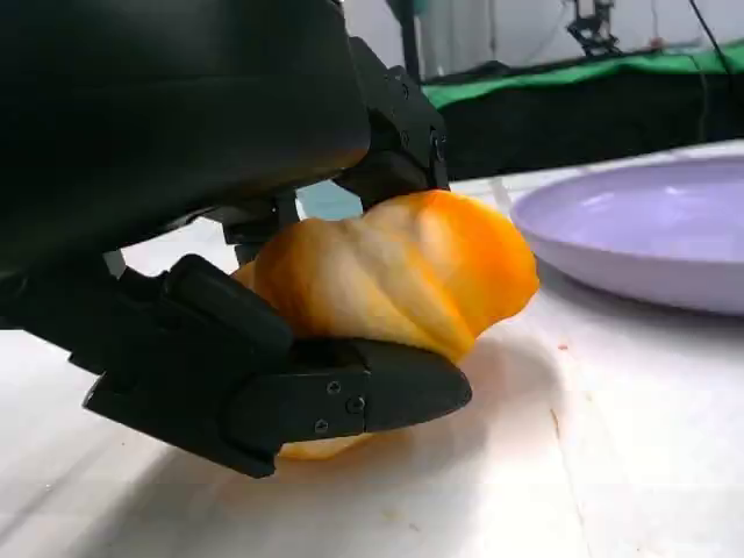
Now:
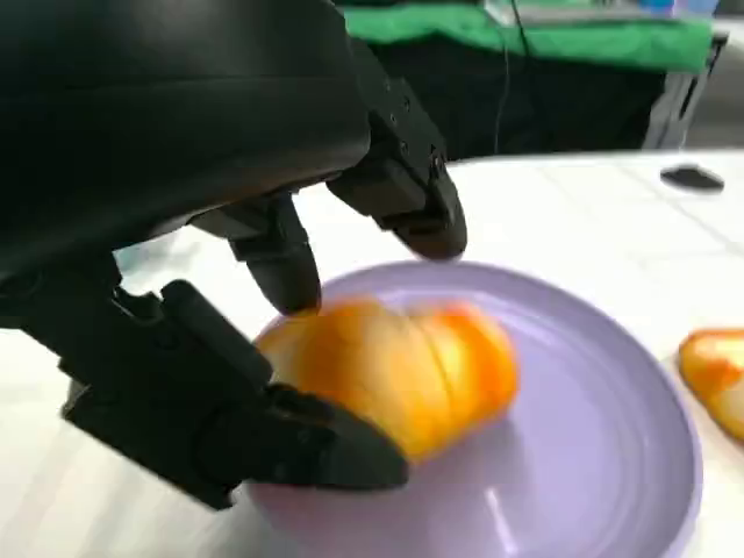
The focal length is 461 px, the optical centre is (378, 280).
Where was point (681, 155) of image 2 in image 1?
out of view
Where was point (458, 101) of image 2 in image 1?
[650, 128]
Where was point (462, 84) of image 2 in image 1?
[653, 111]
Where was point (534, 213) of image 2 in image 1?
out of view
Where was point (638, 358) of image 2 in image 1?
out of view
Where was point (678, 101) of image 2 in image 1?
out of view
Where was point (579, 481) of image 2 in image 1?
out of view
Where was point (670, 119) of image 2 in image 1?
out of view
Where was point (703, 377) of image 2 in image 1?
out of view
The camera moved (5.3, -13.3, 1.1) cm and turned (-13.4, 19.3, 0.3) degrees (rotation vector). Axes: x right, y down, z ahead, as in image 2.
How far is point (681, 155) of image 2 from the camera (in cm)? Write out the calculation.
Same point in image 1: out of view, so can't triangulate
Depth by eye ≈ 51.2 cm
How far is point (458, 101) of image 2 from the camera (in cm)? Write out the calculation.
Same point in image 1: (650, 128)
Lens distortion: small
With the camera's turn undone = (650, 128) rotated by (13.4, -19.3, -0.3) degrees = (485, 25)
Parallax in y = 25 − 101 = -76 px
Pixels from centre = 25 − 280 = -255 px
Depth = (focal length × move down − pixels from centre × move ahead) / parallax = (461 × (-13.3) − (-255) × 1.1) / (-76) = (-6131.3 − (-280.5)) / (-76) = -5850.8 / (-76) = 77.0 cm
